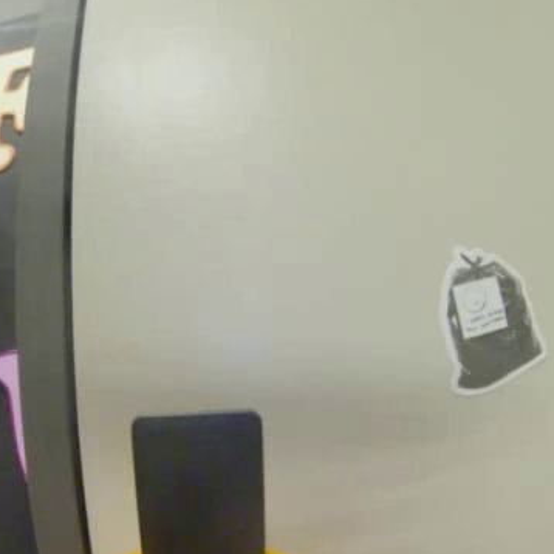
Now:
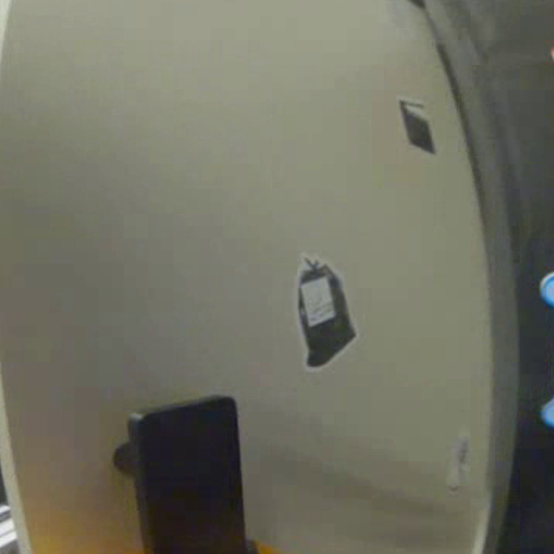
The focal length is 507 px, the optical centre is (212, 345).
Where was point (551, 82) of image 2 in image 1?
hidden
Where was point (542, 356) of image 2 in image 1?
hidden
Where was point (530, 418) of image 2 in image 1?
hidden
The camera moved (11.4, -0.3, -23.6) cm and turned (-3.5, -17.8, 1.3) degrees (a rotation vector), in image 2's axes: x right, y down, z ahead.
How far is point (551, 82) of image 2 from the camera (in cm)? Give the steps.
Match in image 1: hidden, so can't triangulate
Estimated depth ≈ 62.5 cm
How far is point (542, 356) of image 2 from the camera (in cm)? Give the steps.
Match in image 1: hidden, so can't triangulate
Estimated depth ≈ 71.4 cm
